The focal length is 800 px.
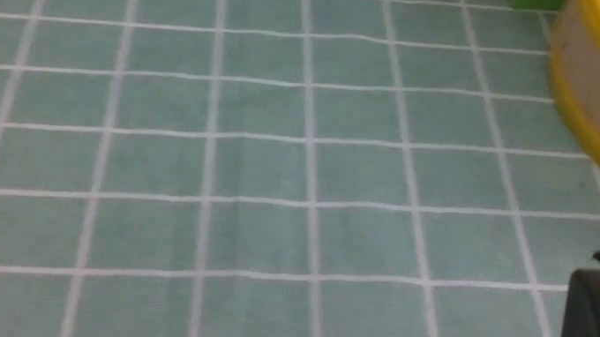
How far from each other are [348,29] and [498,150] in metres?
0.113

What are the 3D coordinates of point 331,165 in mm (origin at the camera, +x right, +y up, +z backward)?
(15, 1, -380)

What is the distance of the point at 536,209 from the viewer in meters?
0.370

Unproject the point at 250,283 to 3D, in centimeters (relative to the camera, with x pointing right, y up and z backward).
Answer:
(-2.0, -4.7, -33.4)

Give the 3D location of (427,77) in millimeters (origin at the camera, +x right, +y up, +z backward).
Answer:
(69, 50, -427)

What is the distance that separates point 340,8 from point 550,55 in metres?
0.122

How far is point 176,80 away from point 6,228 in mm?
113

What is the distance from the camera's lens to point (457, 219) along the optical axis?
14.30 inches

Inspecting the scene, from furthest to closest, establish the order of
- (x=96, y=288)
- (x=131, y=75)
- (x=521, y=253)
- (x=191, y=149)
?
(x=131, y=75) > (x=191, y=149) > (x=521, y=253) > (x=96, y=288)

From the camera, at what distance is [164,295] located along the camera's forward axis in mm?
327

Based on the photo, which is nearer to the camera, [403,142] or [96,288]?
[96,288]

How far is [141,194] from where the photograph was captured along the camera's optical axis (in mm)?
361

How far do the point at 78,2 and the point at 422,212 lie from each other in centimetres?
22.6

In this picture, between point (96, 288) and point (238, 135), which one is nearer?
point (96, 288)

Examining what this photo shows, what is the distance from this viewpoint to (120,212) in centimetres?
35.3

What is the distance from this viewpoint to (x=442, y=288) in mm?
338

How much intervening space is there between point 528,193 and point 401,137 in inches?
2.67

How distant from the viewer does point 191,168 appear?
37.3 centimetres

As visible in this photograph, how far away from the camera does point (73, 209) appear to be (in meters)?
0.353

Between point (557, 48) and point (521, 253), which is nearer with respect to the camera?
point (521, 253)

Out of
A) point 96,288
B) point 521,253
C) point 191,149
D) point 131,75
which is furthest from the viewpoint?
point 131,75

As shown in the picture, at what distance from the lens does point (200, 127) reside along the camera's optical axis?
39.0cm

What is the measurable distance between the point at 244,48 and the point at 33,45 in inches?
4.26
